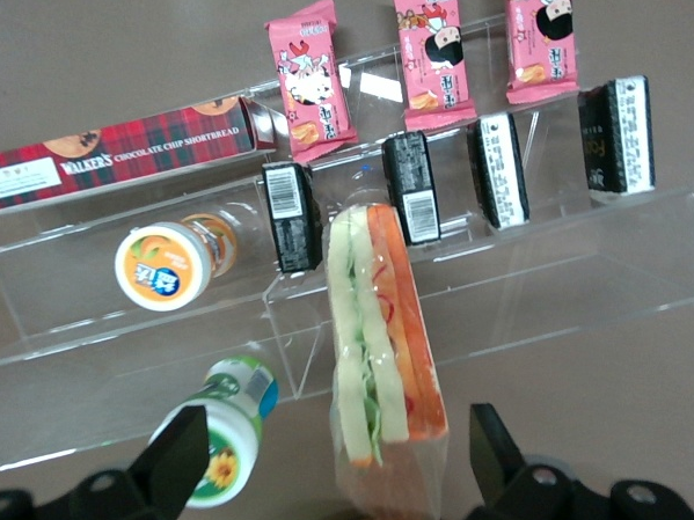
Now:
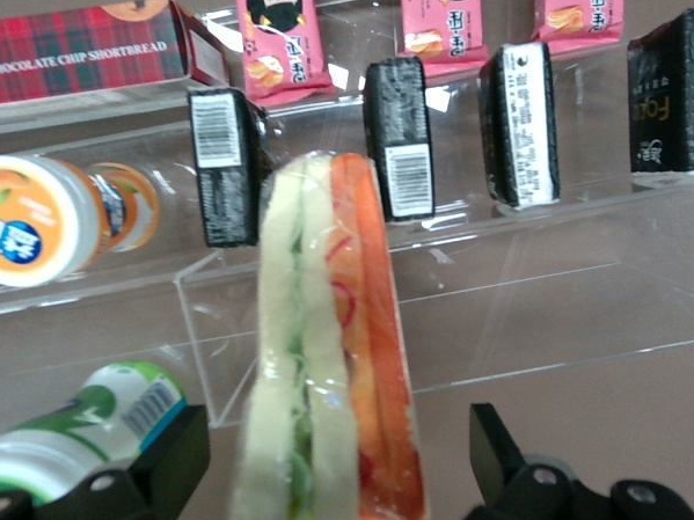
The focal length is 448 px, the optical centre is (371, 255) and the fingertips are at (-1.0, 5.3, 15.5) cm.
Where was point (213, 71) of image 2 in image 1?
[267, 137]
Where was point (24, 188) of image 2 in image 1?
[167, 246]
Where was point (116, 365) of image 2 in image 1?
[228, 359]
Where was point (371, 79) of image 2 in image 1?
[389, 149]
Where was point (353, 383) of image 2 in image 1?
[397, 356]
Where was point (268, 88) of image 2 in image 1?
[307, 144]
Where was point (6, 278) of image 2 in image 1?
[158, 306]
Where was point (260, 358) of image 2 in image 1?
[337, 345]
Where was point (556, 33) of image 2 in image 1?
[525, 84]
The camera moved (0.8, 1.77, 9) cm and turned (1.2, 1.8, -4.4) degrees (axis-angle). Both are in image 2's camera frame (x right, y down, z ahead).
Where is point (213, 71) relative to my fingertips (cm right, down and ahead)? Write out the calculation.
Match in image 1: (267, 137)
Lens distortion: small
Without the rotation = (267, 137) rotated by (-1.2, -1.8, 4.4) degrees = (262, 138)
Shift in y = 138 - 71 = 67 px
Pixels from centre = 138 - 255 = -117 px
Depth = (focal length · move down - pixels from centre · move ahead) / shift = (448 · 1.77 - (-117) · 9) / 67 = (792.96 - (-1053)) / 67 = 1845.96 / 67 = 27.6 cm
Right of the camera = (x - centre x) · depth / focal length = (213 - 371) · 27.6 / 448 = -9.7 cm
Down from the camera = (y - centre y) · depth / focal length = (71 - 255) · 27.6 / 448 = -11.3 cm
From the fingertips = (right, down, depth) - fingertips = (-9.7, -11.3, 27.6) - (-1.0, 5.3, 15.5) = (-8.7, -16.6, 12.1) cm
Is that point where the fingertips would close? no
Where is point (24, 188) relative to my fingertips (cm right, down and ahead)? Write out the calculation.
Match in image 1: (167, 246)
Lens distortion: small
Without the rotation = (167, 246) rotated by (-1.2, -1.8, 4.4) degrees = (151, 239)
Shift in x = 151 - 24 = 127 px
Pixels from centre = 151 - 371 = -220 px
Depth = (focal length · move right - pixels from centre · move ahead) / shift = (448 · 0.8 - (-220) · 9) / 127 = (358.4 - (-1980)) / 127 = 2338.4 / 127 = 18.4 cm
Right of the camera ≈ -14.4 cm
Down from the camera ≈ -2.8 cm
From the fingertips = (right, down, depth) - fingertips = (-14.4, -2.8, 18.4) - (-1.0, 5.3, 15.5) = (-13.4, -8.1, 2.9) cm
Is that point where the fingertips would close? no
